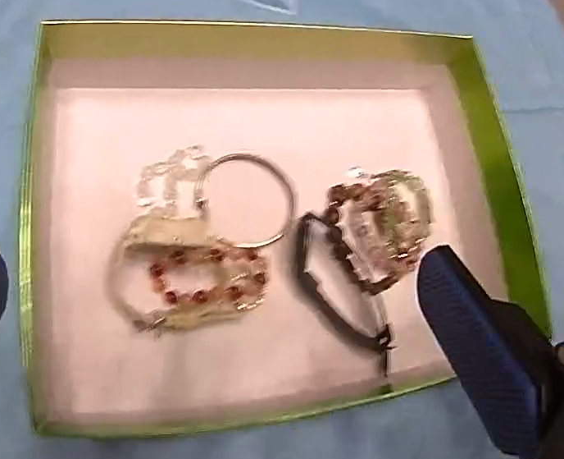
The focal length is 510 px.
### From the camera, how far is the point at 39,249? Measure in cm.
23 cm.

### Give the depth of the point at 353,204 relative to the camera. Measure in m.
About 0.33 m from the camera.

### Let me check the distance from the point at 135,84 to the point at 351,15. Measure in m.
It's about 0.19 m.

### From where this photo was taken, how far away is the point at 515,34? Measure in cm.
Estimated at 43 cm.

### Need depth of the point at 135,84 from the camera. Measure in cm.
Maybe 30 cm.

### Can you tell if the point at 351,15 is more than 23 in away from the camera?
no

